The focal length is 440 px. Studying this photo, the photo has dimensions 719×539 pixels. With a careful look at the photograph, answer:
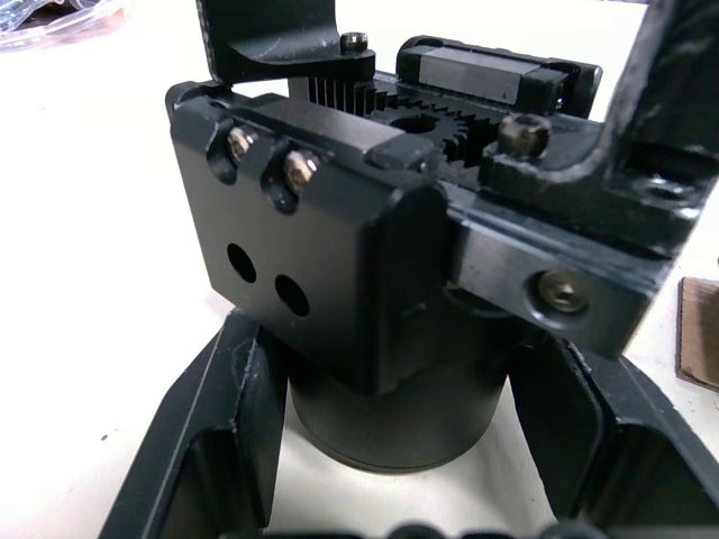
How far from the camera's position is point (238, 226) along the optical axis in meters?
0.061

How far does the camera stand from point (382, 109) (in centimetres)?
7.6

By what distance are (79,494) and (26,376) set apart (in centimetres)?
3.6

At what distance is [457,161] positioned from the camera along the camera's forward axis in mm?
64

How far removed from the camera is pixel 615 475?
61 mm

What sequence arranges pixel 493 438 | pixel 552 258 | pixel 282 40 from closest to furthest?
pixel 552 258, pixel 282 40, pixel 493 438

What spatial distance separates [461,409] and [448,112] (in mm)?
50

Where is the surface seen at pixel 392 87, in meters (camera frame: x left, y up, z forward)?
(-0.006, 0.032, 0.078)

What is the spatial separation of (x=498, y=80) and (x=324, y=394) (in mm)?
61

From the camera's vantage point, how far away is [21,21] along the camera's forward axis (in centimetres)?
28.5

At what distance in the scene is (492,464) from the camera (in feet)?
0.304

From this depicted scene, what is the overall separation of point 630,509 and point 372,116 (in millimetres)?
68

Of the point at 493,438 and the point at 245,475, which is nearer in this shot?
the point at 245,475

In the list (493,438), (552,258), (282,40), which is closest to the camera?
(552,258)

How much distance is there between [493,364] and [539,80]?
0.047 m

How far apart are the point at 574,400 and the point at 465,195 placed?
0.035 metres

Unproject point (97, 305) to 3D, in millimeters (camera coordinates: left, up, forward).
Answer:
(70, -10, 120)

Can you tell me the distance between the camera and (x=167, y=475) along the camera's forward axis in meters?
0.054

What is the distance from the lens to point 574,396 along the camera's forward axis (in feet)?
0.212

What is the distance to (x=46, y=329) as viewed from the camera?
0.374 feet

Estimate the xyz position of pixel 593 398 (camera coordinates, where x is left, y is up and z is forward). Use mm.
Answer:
(-33, -18, 62)

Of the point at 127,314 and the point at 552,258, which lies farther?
the point at 127,314

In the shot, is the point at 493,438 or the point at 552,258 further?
the point at 493,438
